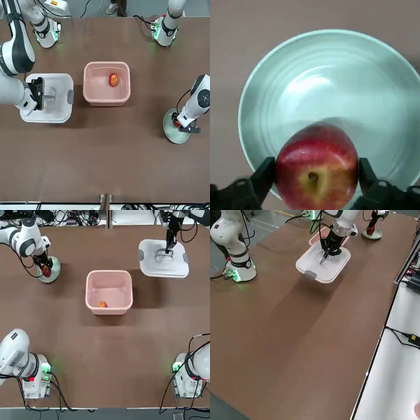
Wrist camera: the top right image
What horizontal-and-vertical displacement aligns the gripper with the green plate seen at (334,87)?
a. right by 17 mm, down by 68 mm b. right by 17 mm, up by 68 mm
-> b.
If the end effector travels 50 mm straight along where it's pointed, does it stop short of the green plate seen at (334,87)?
a. No b. Yes
-> a.
Report fingertip-to-red apple seen at (316,172) range. No need to be exact.
-> 32 mm
